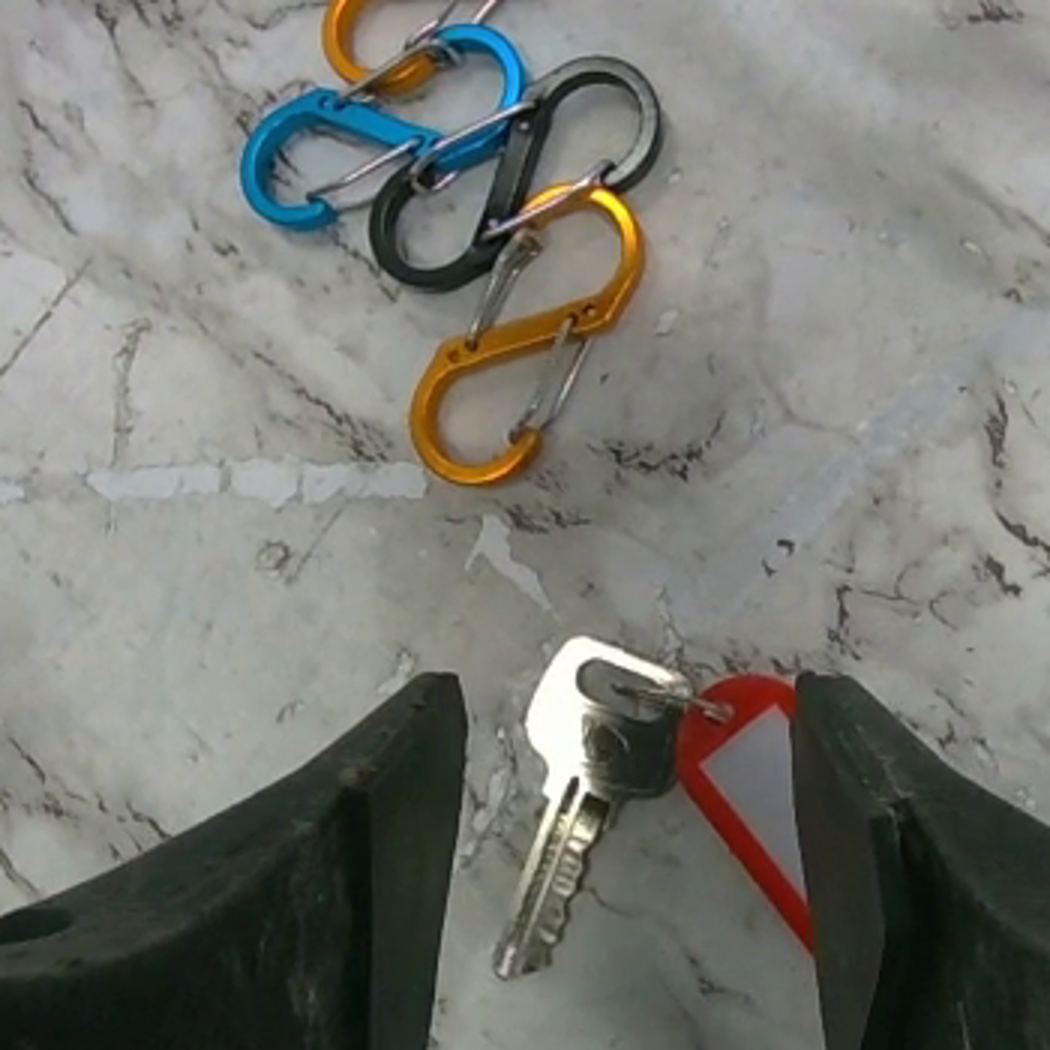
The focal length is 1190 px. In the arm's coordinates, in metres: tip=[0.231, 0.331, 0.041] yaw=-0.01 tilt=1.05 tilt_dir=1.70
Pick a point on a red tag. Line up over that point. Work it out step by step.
Red tag: pixel (730, 763)
Where the gripper would land: (675, 701)
Error right in the picture ~ 0.008 m
Error up in the picture ~ -0.010 m
Picture right, in the arm's axes = (cos(yaw), sin(yaw)) = (cos(-0.01), sin(-0.01)) = (1.000, -0.010)
Picture up, in the arm's axes = (-sin(yaw), cos(yaw)) = (0.010, 1.000)
Move = error right * picture right + error up * picture up = 0.008 * (1.000, -0.010) + (-0.010) * (0.010, 1.000) = (0.008, -0.010) m
New position = tip + move = (0.231, 0.331) + (0.008, -0.010) = (0.239, 0.321) m
Length of the move = sqrt(0.008**2 + (-0.010)**2) = 0.013 m
Lined up already (within 0.02 m)? 0.013 < 0.02, so yes
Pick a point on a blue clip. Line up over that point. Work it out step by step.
Blue clip: pixel (337, 112)
Where the gripper would land: (675, 701)
Error right in the picture ~ -0.055 m
Error up in the picture ~ 0.097 m
Picture right, in the arm's axes = (cos(yaw), sin(yaw)) = (cos(-0.01), sin(-0.01)) = (1.000, -0.010)
Picture up, in the arm's axes = (-sin(yaw), cos(yaw)) = (0.010, 1.000)
Move = error right * picture right + error up * picture up = -0.055 * (1.000, -0.010) + 0.097 * (0.010, 1.000) = (-0.054, 0.098) m
New position = tip + move = (0.231, 0.331) + (-0.054, 0.098) = (0.177, 0.429) m
Length of the move = sqrt((-0.054)**2 + 0.098**2) = 0.112 m
Lined up already (within 0.02 m)? 0.112 >= 0.02, so no
